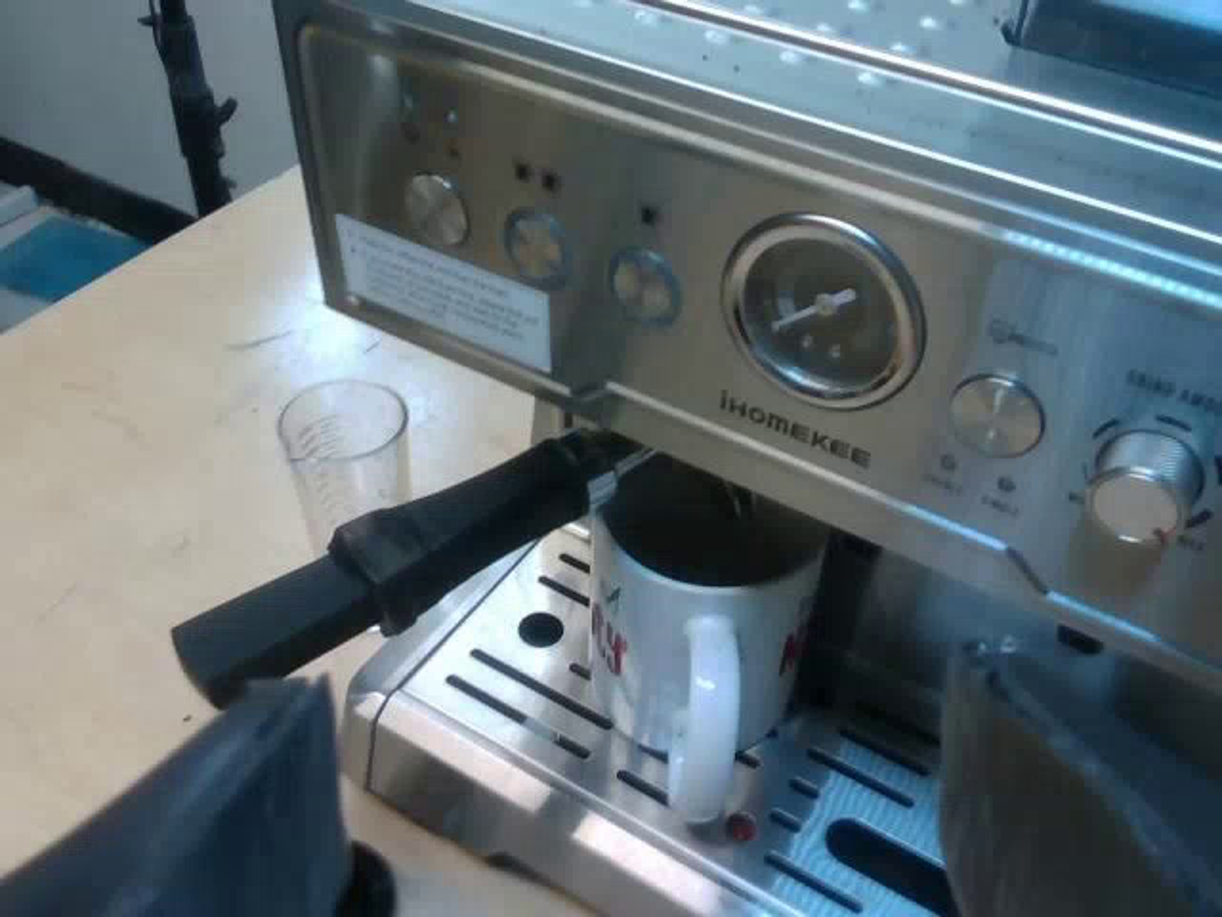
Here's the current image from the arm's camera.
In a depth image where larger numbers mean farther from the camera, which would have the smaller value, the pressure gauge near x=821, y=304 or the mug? The pressure gauge
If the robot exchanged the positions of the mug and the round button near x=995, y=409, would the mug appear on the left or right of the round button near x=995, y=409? Right
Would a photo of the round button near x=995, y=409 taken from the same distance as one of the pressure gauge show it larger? No
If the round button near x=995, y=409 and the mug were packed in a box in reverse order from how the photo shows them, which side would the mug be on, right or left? Right
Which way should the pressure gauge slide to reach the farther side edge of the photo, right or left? Left
